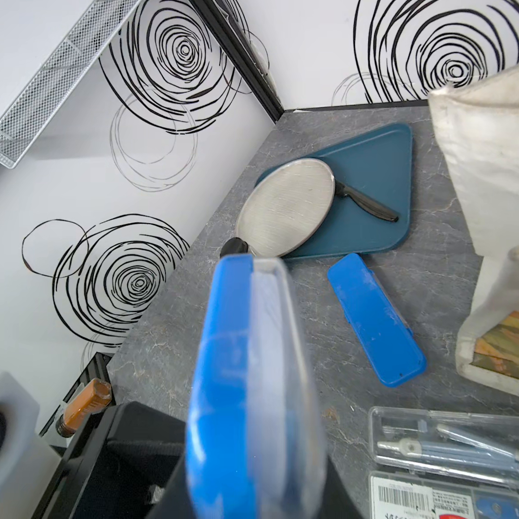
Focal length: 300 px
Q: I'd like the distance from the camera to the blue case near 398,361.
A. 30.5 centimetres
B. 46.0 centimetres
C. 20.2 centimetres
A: A.
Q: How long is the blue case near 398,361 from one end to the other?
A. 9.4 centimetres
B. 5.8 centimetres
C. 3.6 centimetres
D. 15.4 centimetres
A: D.
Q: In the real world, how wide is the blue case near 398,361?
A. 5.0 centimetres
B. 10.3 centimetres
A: A.
